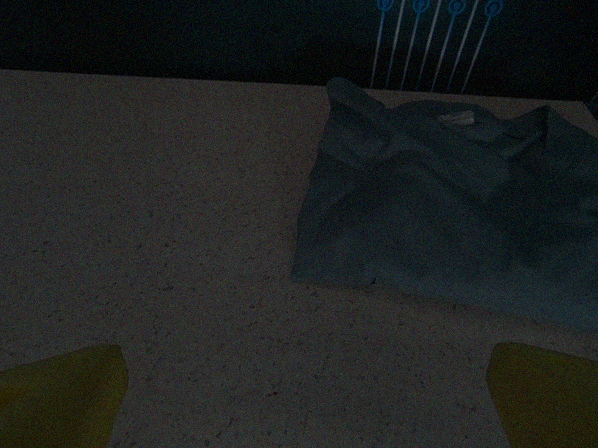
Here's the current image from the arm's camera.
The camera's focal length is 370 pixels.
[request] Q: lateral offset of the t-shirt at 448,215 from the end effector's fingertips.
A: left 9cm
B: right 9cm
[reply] B
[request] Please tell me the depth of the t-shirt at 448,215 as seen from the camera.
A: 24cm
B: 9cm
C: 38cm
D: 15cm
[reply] A
